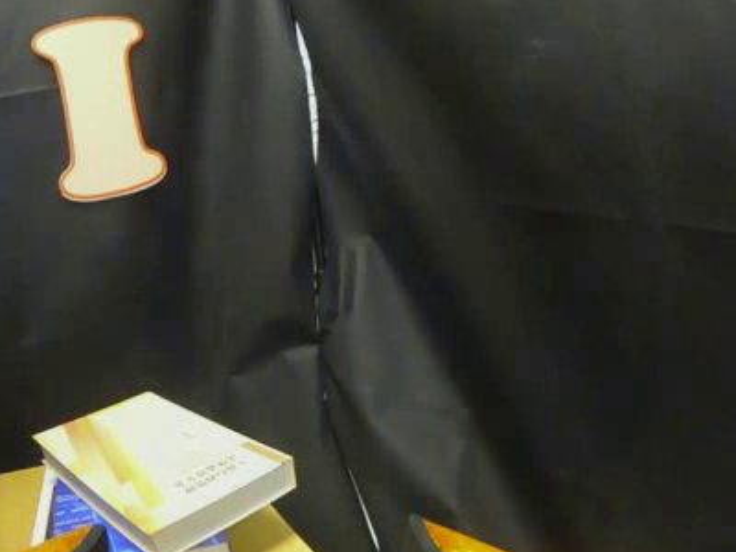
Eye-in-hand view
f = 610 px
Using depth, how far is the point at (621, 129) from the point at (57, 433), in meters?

0.690

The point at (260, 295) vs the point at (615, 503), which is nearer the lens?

point at (615, 503)

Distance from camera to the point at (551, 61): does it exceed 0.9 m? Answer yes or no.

no

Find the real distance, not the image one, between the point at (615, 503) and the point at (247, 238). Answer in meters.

0.659

